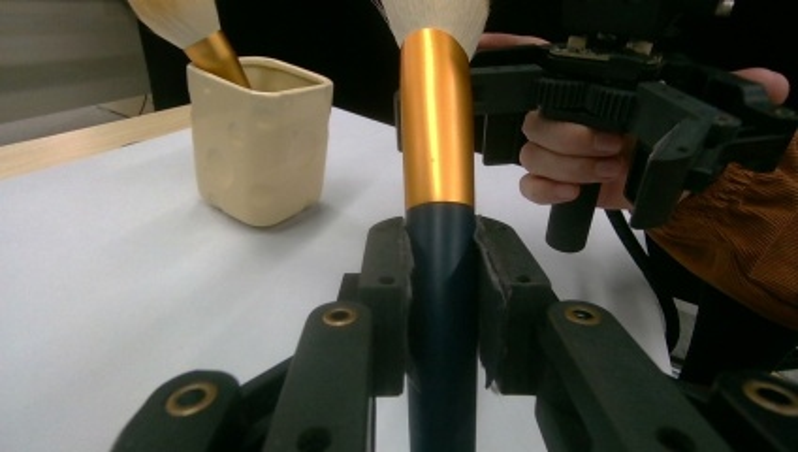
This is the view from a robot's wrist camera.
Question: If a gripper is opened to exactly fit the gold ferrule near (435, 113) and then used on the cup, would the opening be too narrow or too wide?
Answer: too narrow

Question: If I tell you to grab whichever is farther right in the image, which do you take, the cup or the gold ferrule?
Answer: the gold ferrule

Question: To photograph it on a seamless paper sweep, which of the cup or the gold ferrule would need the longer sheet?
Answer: the cup

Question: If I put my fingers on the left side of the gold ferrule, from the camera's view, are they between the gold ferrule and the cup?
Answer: yes

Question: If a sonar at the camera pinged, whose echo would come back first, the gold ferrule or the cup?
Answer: the gold ferrule

